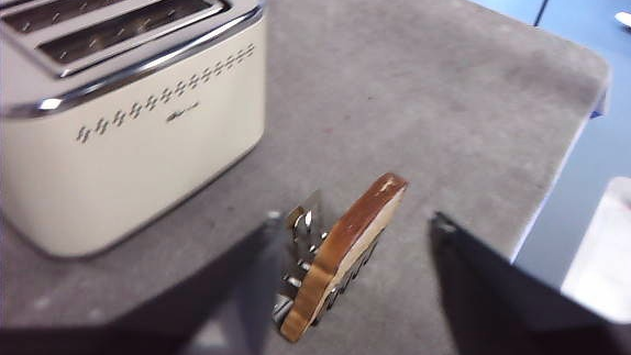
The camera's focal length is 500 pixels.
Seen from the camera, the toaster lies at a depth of 0.371 m.
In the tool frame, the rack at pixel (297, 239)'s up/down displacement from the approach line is 0.196 m down.
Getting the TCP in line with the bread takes 0.007 m left and 0.110 m down.
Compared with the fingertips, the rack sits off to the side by 0.059 m left.
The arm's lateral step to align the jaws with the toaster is 0.168 m left.
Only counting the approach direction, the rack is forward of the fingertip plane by 0.298 m.
